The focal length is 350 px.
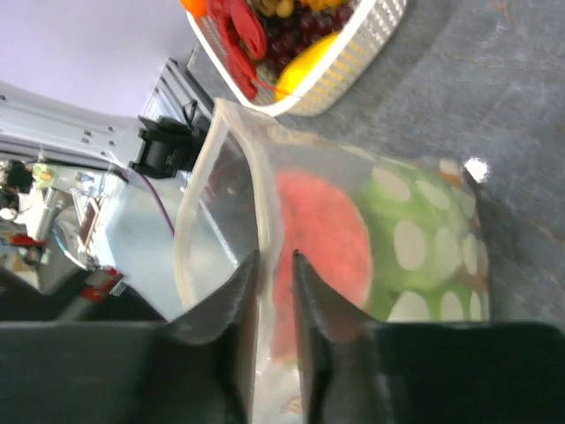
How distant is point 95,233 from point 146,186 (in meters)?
0.30

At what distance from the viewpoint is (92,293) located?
16.9 cm

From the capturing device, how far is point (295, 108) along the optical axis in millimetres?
397

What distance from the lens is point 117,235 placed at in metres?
0.85

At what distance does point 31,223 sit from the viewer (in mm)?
1308

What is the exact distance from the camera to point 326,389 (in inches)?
2.22

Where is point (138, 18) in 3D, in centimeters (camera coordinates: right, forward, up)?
(-27.8, 66.7, 38.0)

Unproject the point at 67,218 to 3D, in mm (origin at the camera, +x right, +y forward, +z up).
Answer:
(-825, 1323, -22)

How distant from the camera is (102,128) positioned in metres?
0.44

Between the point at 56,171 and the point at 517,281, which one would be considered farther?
the point at 56,171

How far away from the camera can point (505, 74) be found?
31.2 centimetres

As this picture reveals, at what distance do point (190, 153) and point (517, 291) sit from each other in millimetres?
448

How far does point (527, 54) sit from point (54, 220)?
1550mm

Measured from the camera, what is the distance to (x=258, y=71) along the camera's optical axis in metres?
0.43

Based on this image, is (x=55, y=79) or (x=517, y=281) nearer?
(x=517, y=281)

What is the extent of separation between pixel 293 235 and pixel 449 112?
26.3 centimetres

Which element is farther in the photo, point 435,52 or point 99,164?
point 99,164

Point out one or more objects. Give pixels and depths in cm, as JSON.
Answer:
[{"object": "red watermelon slice", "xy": [322, 238], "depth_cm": 17.9}, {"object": "whitish zipper", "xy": [265, 199], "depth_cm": 15.5}]
